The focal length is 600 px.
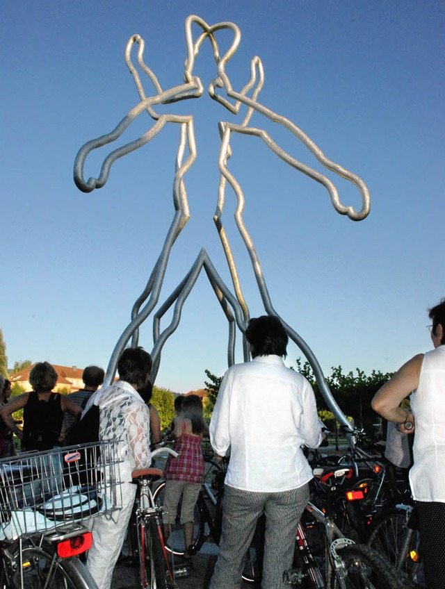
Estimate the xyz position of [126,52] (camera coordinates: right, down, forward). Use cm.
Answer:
(-122, -308, 761)

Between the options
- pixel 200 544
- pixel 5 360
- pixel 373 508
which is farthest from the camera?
pixel 5 360

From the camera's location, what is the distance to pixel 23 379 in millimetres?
74875

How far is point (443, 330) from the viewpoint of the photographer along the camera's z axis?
96.8 inches

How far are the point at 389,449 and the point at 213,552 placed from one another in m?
1.88

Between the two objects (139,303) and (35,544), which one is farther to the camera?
(139,303)

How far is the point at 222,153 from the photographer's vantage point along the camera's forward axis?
25.6 ft

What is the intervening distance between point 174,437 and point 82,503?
2.71m

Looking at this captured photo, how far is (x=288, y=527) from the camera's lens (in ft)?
9.34

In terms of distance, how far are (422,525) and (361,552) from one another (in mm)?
363

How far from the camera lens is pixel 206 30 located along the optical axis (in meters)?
7.84

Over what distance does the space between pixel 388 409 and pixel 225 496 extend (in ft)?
3.10

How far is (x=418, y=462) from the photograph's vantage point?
229 cm

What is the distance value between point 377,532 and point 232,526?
130 centimetres

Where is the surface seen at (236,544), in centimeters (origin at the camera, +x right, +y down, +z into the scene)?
(7, 119, 284)

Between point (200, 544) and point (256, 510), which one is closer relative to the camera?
point (256, 510)

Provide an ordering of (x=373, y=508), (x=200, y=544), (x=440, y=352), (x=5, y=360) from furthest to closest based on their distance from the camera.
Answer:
(x=5, y=360) → (x=200, y=544) → (x=373, y=508) → (x=440, y=352)

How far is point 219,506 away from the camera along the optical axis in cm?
482

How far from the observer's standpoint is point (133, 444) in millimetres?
3197

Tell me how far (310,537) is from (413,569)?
60 cm

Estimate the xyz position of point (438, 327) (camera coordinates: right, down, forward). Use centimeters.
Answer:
(90, 14, 249)

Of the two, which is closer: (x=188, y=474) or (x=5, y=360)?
(x=188, y=474)

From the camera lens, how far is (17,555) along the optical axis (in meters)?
2.60
